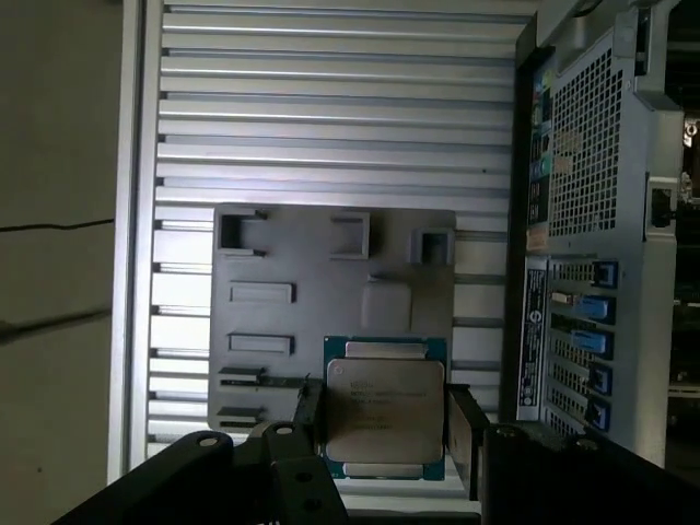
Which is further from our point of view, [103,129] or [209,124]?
[103,129]

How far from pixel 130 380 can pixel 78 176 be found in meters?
1.063

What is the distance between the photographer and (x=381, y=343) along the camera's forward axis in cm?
16.3

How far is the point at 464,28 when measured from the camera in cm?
39.0

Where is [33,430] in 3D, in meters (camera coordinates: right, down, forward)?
(-0.928, 0.475, 1.249)

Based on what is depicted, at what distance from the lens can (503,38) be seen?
15.30 inches

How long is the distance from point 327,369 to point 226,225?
0.782 ft

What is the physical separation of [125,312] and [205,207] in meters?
0.122

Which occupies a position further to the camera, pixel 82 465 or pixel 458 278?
pixel 82 465

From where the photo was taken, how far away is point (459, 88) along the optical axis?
391mm

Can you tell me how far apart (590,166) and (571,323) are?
11.9 centimetres

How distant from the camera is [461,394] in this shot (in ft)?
0.494

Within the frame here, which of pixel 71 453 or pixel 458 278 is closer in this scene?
pixel 458 278

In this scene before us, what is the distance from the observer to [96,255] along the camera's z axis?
4.023ft

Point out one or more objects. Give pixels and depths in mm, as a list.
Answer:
- cpu (384, 410): 156 mm
- grey fixture plate (317, 318): 389 mm

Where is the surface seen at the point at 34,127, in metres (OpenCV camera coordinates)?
(-0.906, -0.402, 1.224)

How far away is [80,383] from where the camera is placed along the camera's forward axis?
1.239 m

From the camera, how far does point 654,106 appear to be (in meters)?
0.221
